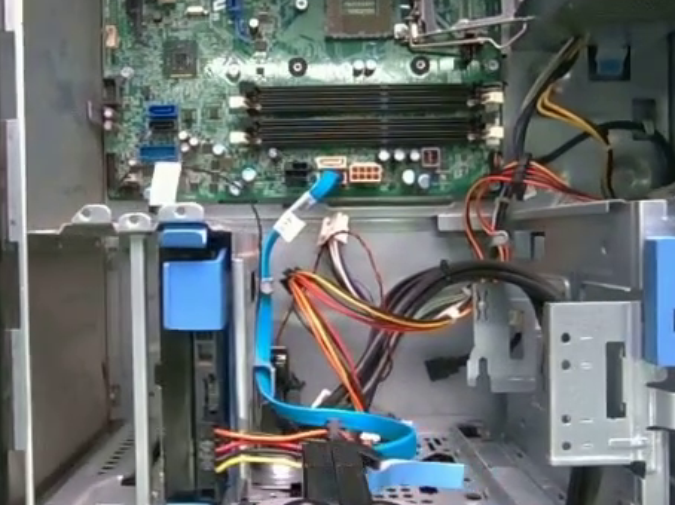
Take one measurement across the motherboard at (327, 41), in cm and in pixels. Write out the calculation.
True size ≈ 24.2 cm
Edge pixels: (103, 41), (503, 41)
Size in pixels = 503 - 103 = 400 px
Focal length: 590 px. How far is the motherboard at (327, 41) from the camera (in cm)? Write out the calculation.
Depth = focal length · true size / size in pixels = 590 · 24.2 / 400 = 35.7 cm
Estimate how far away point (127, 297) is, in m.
0.380
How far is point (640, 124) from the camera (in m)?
0.363
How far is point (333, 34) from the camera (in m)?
0.357
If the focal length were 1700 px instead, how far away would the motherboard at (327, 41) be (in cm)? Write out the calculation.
Depth = focal length · true size / size in pixels = 1700 · 24.2 / 400 = 102.8 cm
